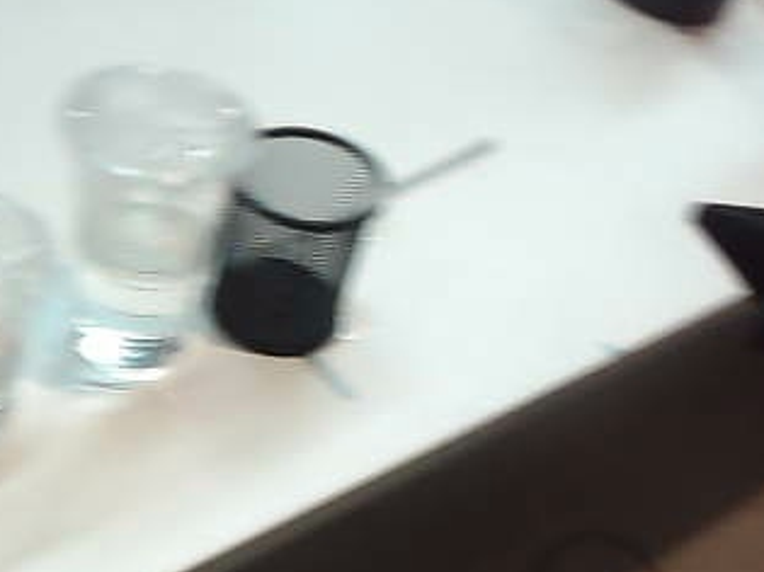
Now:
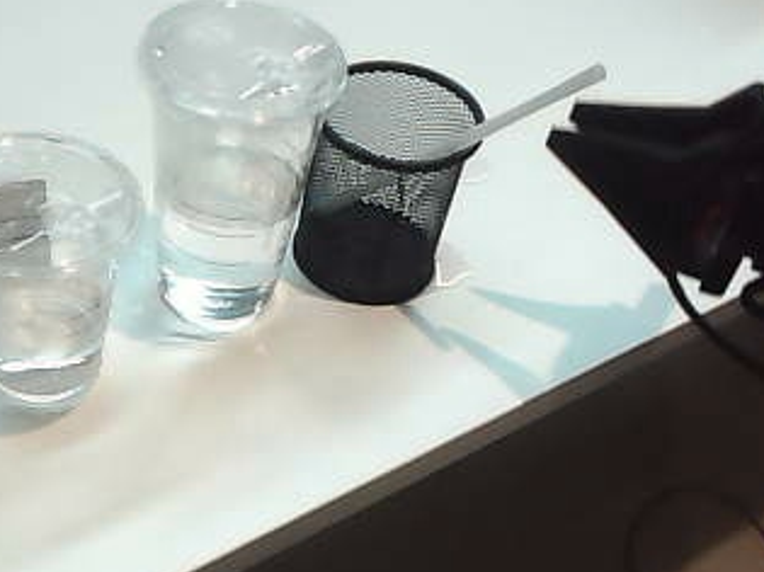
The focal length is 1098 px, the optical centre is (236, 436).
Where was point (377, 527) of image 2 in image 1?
[291, 569]
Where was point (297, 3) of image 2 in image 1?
[211, 65]
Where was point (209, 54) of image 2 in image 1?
[120, 117]
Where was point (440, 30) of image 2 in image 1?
[347, 95]
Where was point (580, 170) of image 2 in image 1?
moved
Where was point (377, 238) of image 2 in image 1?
[285, 293]
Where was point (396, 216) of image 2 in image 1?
[304, 272]
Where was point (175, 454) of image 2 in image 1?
[84, 499]
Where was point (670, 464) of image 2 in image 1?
[572, 509]
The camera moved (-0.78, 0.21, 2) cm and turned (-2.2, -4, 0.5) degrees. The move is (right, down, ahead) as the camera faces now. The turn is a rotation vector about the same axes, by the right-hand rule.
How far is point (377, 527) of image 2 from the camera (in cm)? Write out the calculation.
Match in image 1: (291, 569)
Lens distortion: small
Corrected for the turn = (291, 569) rotated by (2.2, 4, -0.5) degrees = (369, 526)
Parallax in x = 369 − 377 = -8 px, too small to triangulate
Depth ≈ 140.0 cm
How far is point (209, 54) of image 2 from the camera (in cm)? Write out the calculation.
Match in image 1: (120, 117)
Lens distortion: small
Corrected for the turn = (120, 117) rotated by (2.2, 4, -0.5) degrees = (193, 73)
Parallax in y = 73 − 54 = 19 px
Pixels from centre = 73 − 436 = -363 px
Depth = (focal length × move down − pixels from centre × move ahead) / parallax = (1098 × 0.21 − (-363) × 2) / 19 = (230.58 − (-726)) / 19 = 956.58 / 19 = 50.3 cm
